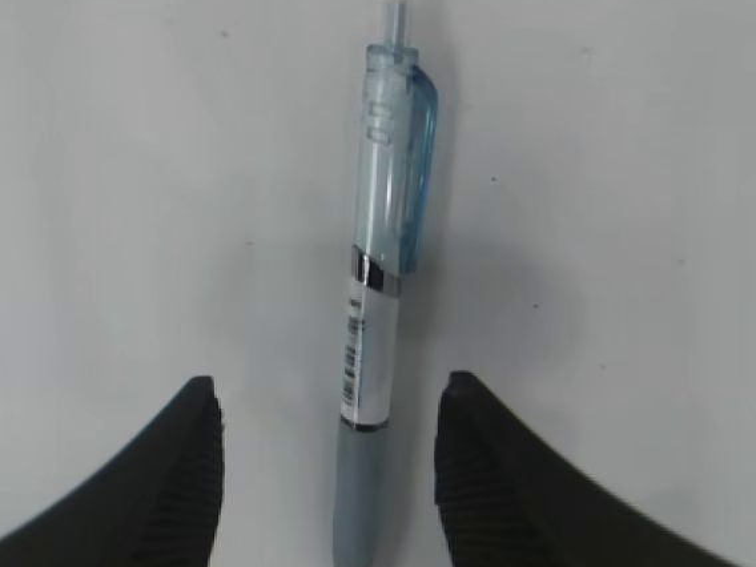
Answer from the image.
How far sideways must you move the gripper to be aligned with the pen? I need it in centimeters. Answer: 1.6 cm right
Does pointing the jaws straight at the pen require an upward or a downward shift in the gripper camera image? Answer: up
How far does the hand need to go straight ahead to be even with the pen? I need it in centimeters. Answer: approx. 3.5 cm
